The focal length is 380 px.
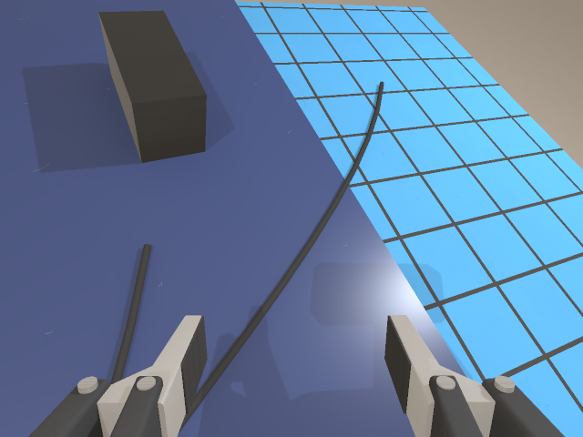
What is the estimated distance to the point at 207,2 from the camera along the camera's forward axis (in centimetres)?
40.1

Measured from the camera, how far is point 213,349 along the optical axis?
0.199 m

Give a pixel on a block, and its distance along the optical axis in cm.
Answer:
(155, 85), 23.3 cm

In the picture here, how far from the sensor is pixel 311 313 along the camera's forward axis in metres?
0.222

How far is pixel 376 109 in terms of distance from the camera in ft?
1.131

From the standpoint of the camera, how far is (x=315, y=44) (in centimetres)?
39.8

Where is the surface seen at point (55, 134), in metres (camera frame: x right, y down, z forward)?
(-0.162, -0.058, 0.259)

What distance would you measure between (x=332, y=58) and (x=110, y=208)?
0.887 feet

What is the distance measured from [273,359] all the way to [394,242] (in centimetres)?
12.0

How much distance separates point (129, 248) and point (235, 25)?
27.4 centimetres

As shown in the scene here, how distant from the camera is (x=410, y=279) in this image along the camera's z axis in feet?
0.821

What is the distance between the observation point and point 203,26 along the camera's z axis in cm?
37.3

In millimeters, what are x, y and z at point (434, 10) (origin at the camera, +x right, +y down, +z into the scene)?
(823, -1198, 2155)

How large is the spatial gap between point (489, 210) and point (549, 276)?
64 mm

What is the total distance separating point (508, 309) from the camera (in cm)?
25.2
